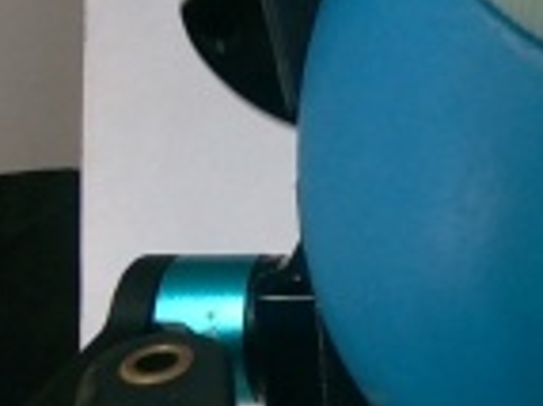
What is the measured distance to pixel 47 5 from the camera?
3.793 ft

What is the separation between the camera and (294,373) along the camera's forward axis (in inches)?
3.20

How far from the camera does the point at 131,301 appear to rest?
8.5 centimetres

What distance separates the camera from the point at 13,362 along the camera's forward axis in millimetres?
413

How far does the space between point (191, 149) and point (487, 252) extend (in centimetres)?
30.0

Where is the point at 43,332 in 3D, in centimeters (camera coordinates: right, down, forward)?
(-9.9, 5.8, 41.4)

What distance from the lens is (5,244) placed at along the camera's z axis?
43.7 cm

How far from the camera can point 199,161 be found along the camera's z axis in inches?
13.31

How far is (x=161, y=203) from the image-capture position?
1.096 feet

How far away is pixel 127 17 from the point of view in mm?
375

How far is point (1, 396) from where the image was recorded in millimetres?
411

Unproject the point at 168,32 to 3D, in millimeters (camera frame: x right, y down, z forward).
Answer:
(-41, -73, 368)

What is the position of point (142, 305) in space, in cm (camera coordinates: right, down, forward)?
(-1.2, 1.0, 8.4)
